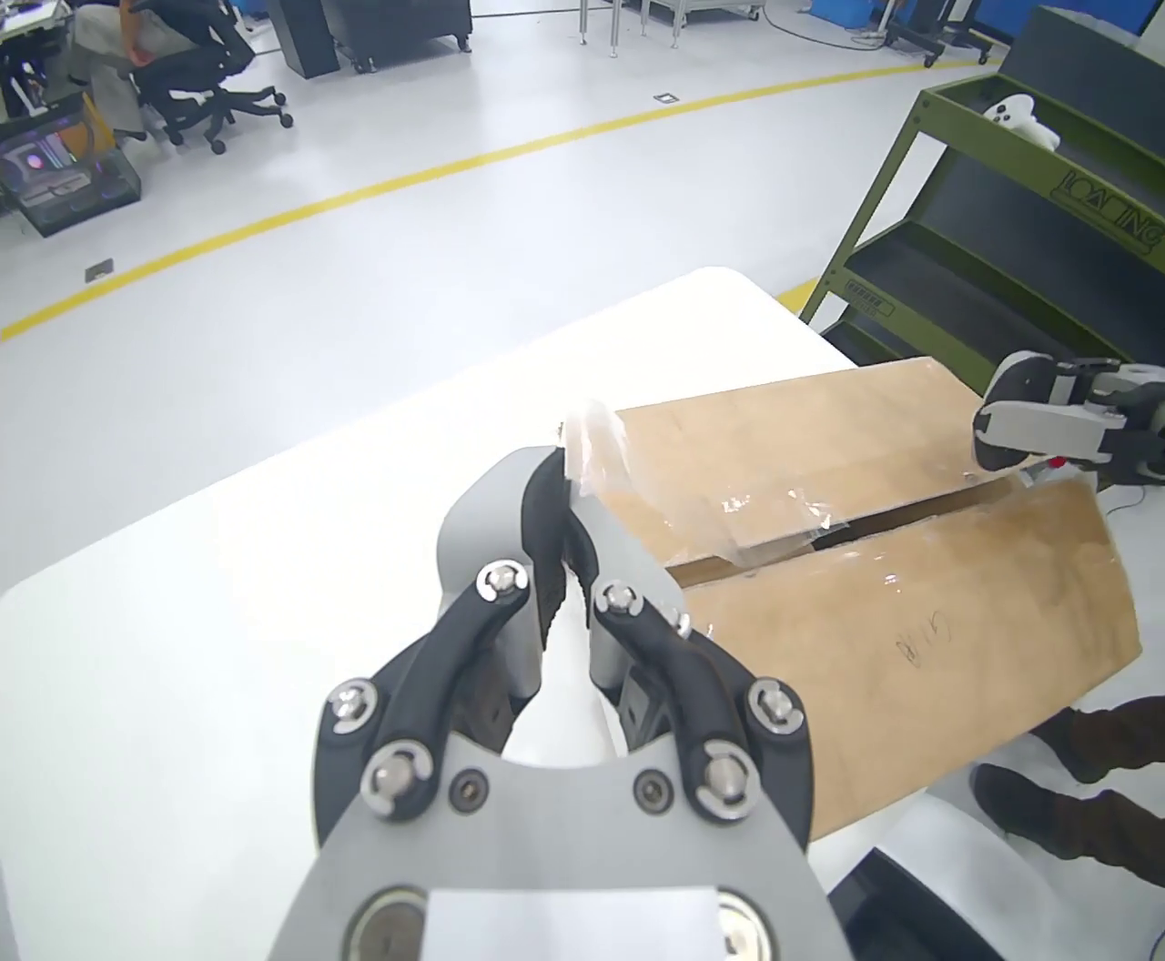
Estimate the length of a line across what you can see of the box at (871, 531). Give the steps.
Actual size: about 23.8 cm
Edge pixels: (779, 383), (1002, 743)
Apparent size = sqrt((1002 - 779)^2 + (743 - 383)^2) = 423 px
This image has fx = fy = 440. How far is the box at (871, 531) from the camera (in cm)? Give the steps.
Distance = focal length * actual size / apparent size = 440 * 23.8 / 423 = 24.8 cm
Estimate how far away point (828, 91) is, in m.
2.54
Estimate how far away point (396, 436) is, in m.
0.48
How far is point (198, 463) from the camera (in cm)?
116.3
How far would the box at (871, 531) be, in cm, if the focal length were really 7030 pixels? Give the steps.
Distance = focal length * actual size / apparent size = 7030 * 23.8 / 423 = 395.5 cm
